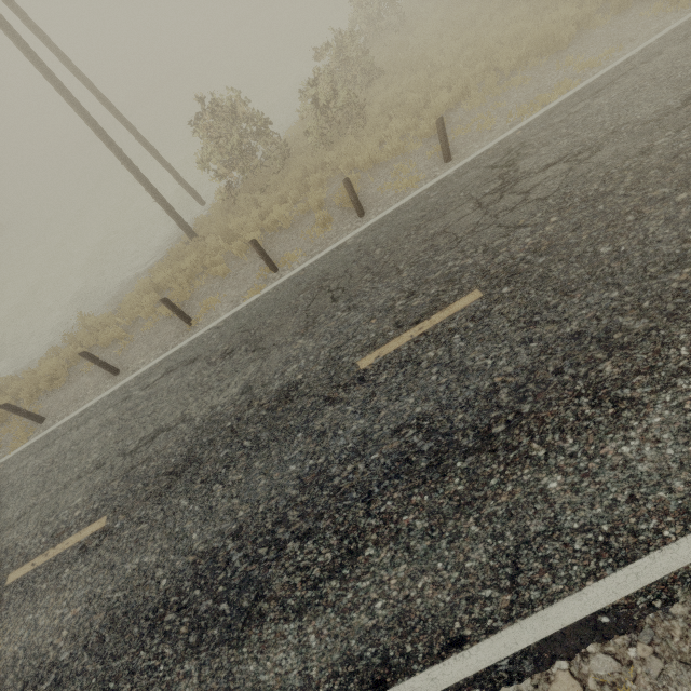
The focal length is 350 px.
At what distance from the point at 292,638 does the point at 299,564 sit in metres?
0.71

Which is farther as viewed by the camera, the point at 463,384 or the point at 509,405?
the point at 463,384

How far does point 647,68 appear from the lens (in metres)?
6.92

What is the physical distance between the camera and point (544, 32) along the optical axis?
9.03m

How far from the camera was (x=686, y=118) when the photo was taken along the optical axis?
18.6ft

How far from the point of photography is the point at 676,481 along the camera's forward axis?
330cm

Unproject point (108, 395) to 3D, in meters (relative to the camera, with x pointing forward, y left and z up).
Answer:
(8.53, 5.85, -1.24)

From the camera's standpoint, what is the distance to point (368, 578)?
3.90m

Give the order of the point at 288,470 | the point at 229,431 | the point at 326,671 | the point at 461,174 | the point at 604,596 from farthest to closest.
1. the point at 461,174
2. the point at 229,431
3. the point at 288,470
4. the point at 326,671
5. the point at 604,596

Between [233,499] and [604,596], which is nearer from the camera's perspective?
[604,596]

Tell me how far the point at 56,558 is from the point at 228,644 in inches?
160

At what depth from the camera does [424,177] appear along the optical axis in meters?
8.38

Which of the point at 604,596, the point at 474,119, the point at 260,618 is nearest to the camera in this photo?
the point at 604,596

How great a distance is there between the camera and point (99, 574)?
541 centimetres

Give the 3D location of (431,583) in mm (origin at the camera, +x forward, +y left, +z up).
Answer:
(3641, -904, -2509)

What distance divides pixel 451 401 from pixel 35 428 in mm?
10997

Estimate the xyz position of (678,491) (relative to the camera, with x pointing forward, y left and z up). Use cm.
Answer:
(326, -314, -138)

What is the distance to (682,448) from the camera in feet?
11.2

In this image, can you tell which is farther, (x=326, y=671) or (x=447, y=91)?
(x=447, y=91)

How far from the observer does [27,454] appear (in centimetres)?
854

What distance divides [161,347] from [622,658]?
32.4 feet

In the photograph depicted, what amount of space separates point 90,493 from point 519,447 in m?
7.53
